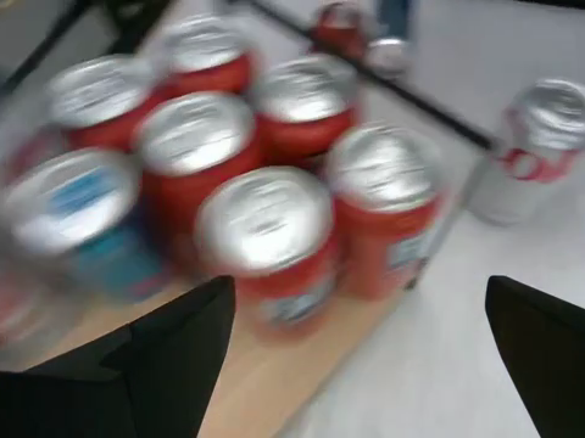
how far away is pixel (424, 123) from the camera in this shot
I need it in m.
0.423 meters.
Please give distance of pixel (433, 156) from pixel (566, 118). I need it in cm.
14.6 centimeters.
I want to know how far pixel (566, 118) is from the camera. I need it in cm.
26.2 centimeters.
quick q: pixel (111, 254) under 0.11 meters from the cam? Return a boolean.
False
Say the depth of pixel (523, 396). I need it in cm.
8.6 centimeters.
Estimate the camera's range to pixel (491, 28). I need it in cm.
49.7 centimeters.
